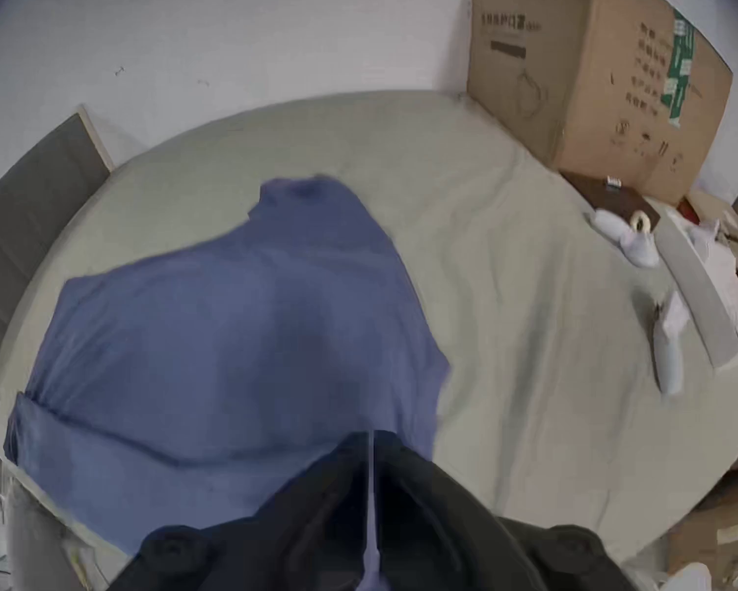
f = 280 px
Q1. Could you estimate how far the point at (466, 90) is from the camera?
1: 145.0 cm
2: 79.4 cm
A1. 2

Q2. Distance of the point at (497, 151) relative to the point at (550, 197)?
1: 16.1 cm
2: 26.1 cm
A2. 1

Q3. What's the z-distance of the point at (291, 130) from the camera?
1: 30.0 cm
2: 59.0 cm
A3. 2

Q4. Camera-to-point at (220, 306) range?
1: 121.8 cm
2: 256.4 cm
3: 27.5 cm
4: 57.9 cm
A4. 3

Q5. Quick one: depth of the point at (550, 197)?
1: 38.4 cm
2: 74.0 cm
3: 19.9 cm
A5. 1

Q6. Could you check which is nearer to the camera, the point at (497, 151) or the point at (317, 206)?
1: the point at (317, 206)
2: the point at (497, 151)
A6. 1

